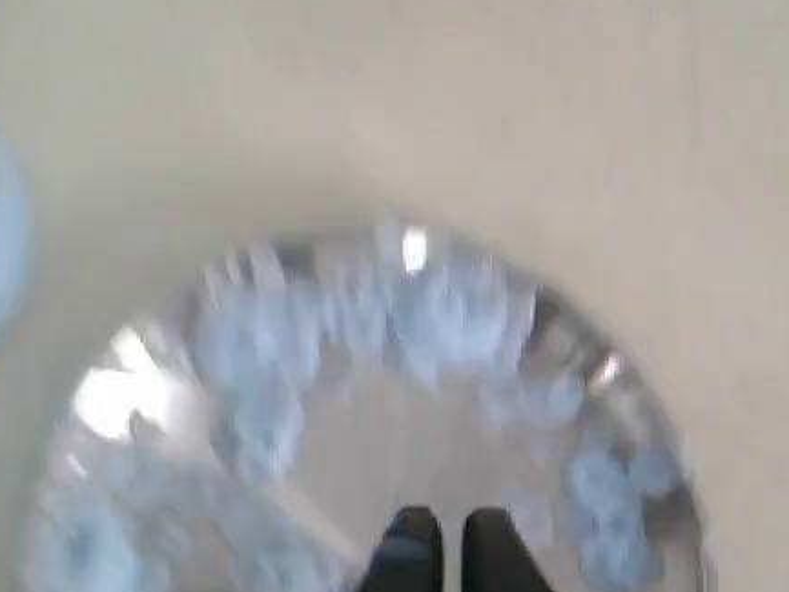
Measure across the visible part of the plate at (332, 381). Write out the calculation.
Physical size ≈ 19.7 cm
Edge pixels: (30, 517), (699, 511)
Size in pixels = √((699 − 30)² + (517 − 511)²) = 669 px
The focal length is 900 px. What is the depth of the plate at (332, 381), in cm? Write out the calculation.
Distance from the camera = focal length × physical size / size in pixels = 900 × 19.7 / 669 = 26.5 cm
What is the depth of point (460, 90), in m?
0.306
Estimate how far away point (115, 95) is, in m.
0.280
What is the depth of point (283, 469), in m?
0.263
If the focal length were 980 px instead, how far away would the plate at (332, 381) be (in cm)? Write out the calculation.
Distance from the camera = focal length × physical size / size in pixels = 980 × 19.7 / 669 = 28.9 cm
